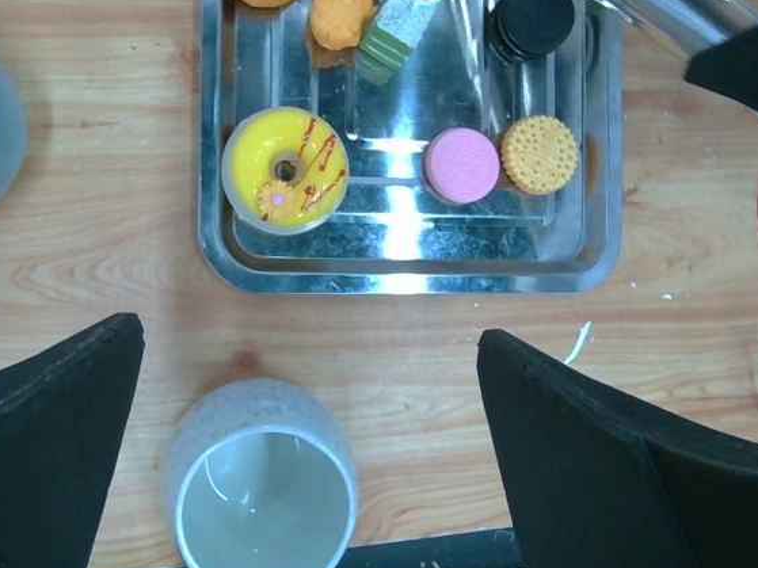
As the frame is displayed, does the off-white mug at (259, 476) sit down or up from the pink cake at (463, 161)?
down

Image question: is the off-white mug at (259, 476) up or down from the biscuit at (539, 144)?
down

Does the pink cake at (463, 161) measure over 1 in across?
yes

